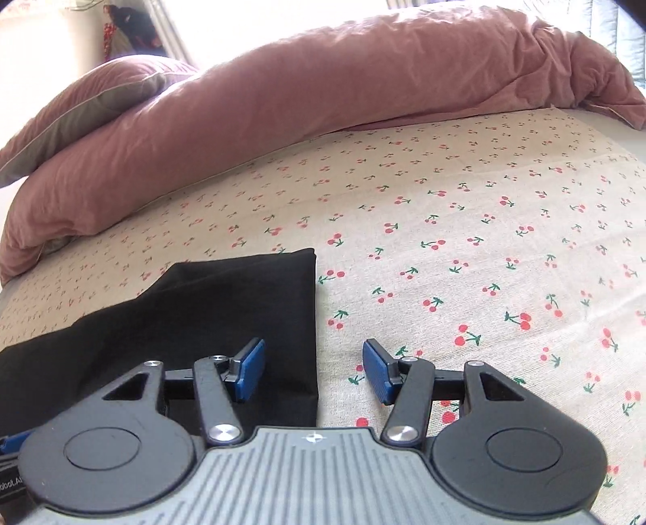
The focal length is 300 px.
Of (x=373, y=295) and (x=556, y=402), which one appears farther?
(x=373, y=295)

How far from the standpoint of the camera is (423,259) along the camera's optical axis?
191mm

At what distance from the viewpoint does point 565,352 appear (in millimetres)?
113

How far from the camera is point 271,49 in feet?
1.077

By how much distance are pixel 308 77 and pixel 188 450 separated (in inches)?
16.25

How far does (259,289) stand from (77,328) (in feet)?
0.638

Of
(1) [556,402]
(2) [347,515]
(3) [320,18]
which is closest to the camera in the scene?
(2) [347,515]

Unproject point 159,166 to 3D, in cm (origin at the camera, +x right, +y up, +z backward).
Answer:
(-22.3, 15.8, -37.0)

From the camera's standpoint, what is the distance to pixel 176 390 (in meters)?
0.087

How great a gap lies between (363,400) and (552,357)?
0.336 ft

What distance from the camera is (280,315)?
0.555ft

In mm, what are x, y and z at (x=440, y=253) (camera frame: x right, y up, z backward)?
(85, 16, -192)

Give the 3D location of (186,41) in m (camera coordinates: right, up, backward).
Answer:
(-0.903, 1.650, -1.480)

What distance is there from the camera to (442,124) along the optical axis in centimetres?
36.8

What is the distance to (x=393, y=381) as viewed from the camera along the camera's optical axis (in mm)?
94

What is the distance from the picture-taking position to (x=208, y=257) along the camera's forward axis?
0.882 feet

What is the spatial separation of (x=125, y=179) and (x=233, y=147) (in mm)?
175

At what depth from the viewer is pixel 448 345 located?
0.142 meters

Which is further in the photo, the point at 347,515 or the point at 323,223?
the point at 323,223

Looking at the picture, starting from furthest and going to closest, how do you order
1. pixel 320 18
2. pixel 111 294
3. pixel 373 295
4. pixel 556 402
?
pixel 320 18 > pixel 111 294 > pixel 373 295 > pixel 556 402

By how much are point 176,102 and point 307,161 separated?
0.214m

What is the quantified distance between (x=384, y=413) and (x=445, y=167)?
0.251 metres

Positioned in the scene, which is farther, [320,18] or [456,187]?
[320,18]
